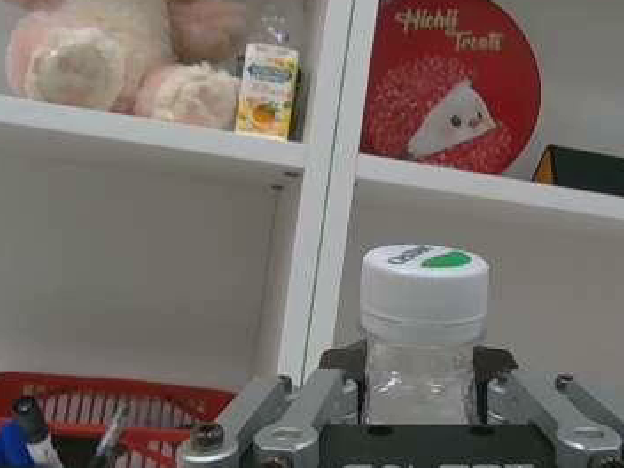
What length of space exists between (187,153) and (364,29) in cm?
15.7

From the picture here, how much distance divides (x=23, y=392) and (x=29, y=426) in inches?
10.74

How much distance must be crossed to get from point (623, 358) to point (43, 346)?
0.623 metres

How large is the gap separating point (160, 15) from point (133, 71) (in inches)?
2.73

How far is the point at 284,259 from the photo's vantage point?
21.90 inches

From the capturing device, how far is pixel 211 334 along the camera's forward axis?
715 millimetres

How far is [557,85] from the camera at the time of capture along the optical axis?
0.768 m

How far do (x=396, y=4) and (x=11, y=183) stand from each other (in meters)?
0.411

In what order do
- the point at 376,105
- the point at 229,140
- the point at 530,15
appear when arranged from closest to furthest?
1. the point at 229,140
2. the point at 376,105
3. the point at 530,15

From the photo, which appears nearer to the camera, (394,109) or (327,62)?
(327,62)

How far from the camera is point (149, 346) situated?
2.321ft

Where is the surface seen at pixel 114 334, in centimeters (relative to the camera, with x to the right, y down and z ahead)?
(-19.2, 9.8, 70.3)

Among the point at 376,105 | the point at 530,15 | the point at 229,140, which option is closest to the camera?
the point at 229,140

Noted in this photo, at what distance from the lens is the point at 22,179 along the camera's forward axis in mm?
691

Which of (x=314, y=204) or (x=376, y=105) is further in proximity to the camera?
(x=376, y=105)

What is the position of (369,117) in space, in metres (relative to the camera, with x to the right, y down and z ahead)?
(0.056, -0.113, 0.666)

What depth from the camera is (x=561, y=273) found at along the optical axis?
2.515ft

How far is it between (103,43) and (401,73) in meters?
0.299

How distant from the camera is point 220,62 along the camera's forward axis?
624mm

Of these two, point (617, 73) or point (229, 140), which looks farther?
point (617, 73)

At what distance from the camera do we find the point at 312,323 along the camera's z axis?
49.7 cm

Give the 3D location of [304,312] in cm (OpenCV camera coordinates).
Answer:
(-0.5, 5.5, 49.6)

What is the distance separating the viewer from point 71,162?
2.220ft
